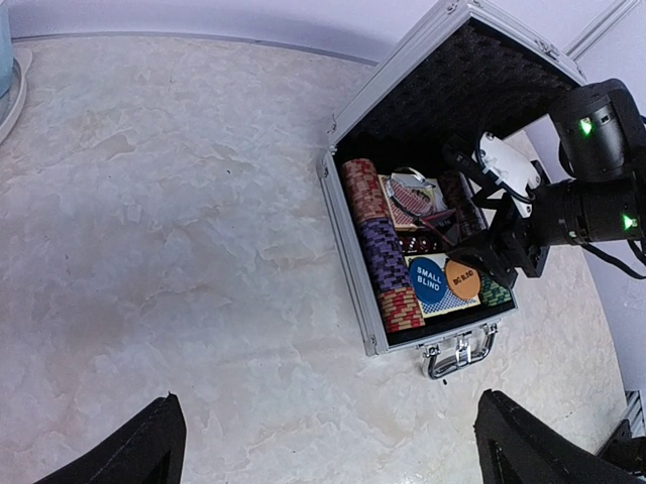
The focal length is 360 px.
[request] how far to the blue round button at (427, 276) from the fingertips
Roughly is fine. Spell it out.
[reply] twenty-seven centimetres
